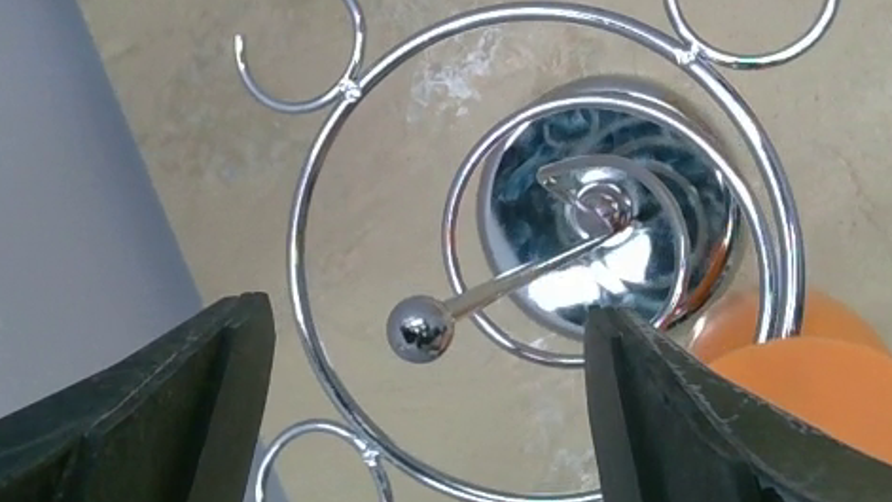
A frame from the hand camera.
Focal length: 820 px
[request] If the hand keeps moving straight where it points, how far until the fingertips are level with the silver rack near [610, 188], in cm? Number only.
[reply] 19.1
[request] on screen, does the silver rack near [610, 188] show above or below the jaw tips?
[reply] above
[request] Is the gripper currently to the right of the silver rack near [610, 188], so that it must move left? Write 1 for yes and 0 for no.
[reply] 0
